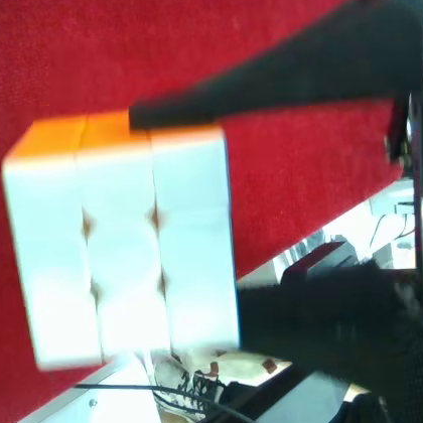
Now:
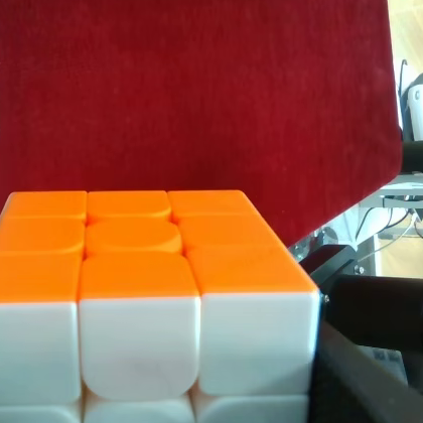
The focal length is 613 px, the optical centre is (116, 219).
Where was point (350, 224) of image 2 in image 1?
[364, 232]
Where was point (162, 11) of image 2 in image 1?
[150, 23]
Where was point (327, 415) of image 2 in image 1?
on the gripper
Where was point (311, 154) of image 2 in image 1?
[308, 156]
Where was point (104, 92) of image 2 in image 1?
[96, 99]
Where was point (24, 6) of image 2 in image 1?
[16, 22]
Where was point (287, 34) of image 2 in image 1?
[276, 42]
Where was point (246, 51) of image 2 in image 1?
[235, 59]
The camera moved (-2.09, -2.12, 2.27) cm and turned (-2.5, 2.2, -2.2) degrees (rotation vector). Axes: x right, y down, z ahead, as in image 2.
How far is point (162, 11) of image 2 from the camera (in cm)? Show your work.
Same point in image 1: (150, 23)
Lens distortion: small
Without the rotation = (150, 23) rotated by (2.5, -2.2, 2.2) degrees = (135, -6)
Shift in x = 135 − 162 = -27 px
Pixels from centre = 135 − 116 = 19 px
Depth = (focal length × move right − pixels from centre × move ahead) / shift = (613 × (-2.09) − 19 × 2.27) / (-27) = (-1281.17 − 43.13) / (-27) = -1324.3 / (-27) = 49.0 cm
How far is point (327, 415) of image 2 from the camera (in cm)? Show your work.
Same point in image 1: it moves with the camera, so can't triangulate
Estimated depth ≈ 8.4 cm
